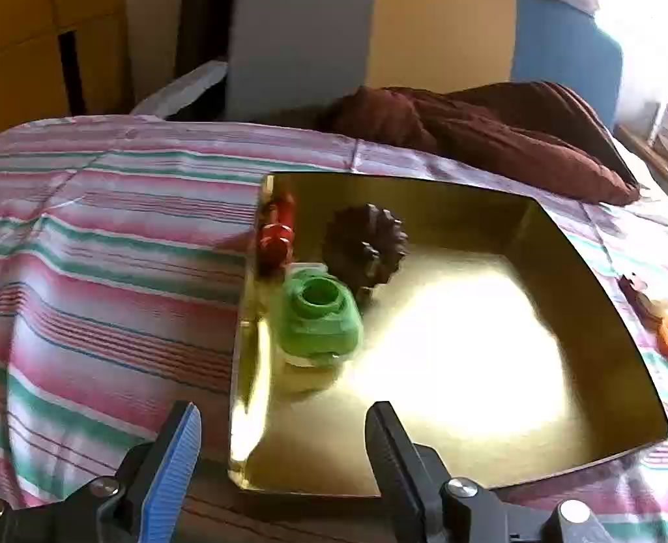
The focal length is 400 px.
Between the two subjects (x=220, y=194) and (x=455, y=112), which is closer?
(x=220, y=194)

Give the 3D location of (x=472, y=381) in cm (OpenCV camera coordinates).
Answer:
(9.9, 7.5, 26.4)

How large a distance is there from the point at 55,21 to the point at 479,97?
1.124m

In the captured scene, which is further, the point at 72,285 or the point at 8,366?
the point at 72,285

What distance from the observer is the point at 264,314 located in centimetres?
28.7

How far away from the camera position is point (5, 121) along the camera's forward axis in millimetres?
710

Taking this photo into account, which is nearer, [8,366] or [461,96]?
[8,366]

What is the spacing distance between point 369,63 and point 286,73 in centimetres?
22.2

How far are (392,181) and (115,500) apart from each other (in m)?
0.340

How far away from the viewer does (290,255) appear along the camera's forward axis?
32.0 centimetres

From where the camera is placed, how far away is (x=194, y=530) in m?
0.168

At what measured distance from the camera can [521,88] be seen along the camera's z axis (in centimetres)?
67.2

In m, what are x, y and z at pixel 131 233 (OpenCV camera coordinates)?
(-0.193, -0.040, 0.350)

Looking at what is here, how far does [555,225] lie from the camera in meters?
0.337

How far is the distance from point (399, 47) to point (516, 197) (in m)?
0.730

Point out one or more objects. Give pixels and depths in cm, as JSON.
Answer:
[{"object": "gold tray", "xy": [584, 369], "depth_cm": 27.9}]

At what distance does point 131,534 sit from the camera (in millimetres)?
55

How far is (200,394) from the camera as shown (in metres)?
0.232
